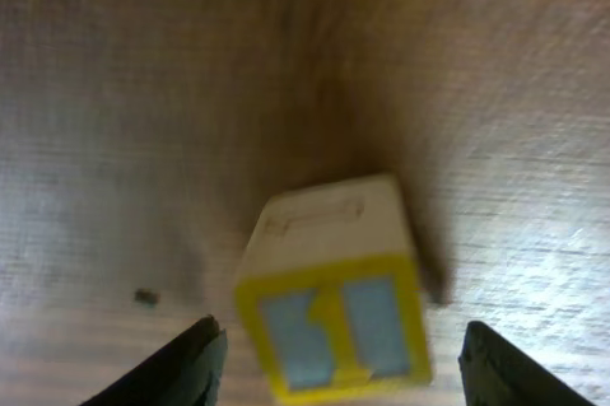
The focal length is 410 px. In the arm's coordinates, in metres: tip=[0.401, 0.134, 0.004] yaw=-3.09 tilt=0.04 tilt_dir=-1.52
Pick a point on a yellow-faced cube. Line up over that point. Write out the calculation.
Yellow-faced cube: pixel (327, 287)
Going straight down, the gripper lands at: (339, 341)
Gap right in the picture ~ -0.002 m
Gap up in the picture ~ 0.028 m
Picture right, in the arm's axes = (cos(yaw), sin(yaw)) = (cos(-3.09), sin(-3.09)) = (-0.999, -0.052)
Picture up, in the arm's axes = (-sin(yaw), cos(yaw)) = (0.052, -0.999)
Move = gap right * picture right + gap up * picture up = -0.002 * (-0.999, -0.052) + 0.028 * (0.052, -0.999) = (0.003, -0.028) m
Goal = tip + move = (0.401, 0.134) + (0.003, -0.028) = (0.404, 0.106) m
Length of the move = sqrt(0.003**2 + (-0.028)**2) = 0.028 m
Lined up before the move (within 0.02 m)? 0.028 >= 0.02, so no
